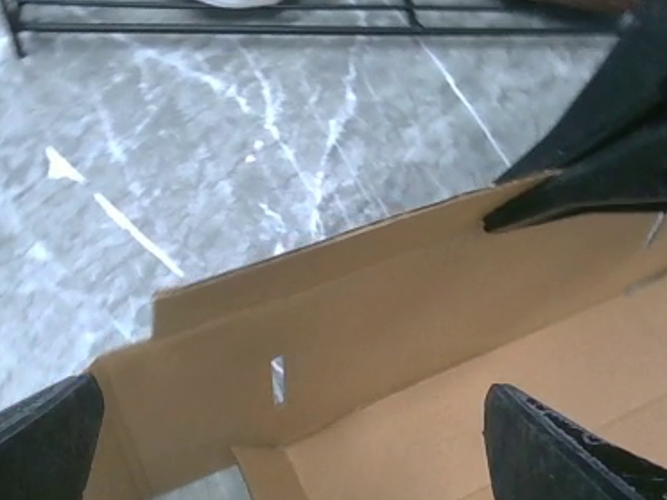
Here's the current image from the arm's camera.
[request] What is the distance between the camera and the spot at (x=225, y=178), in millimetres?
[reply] about 343 mm
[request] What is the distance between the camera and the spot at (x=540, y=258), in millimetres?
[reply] about 255 mm
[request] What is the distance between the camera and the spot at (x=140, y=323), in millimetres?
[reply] about 294 mm
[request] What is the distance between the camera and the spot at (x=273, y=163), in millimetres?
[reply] about 352 mm
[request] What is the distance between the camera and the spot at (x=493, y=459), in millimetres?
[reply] about 145 mm
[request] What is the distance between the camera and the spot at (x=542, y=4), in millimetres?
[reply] about 445 mm
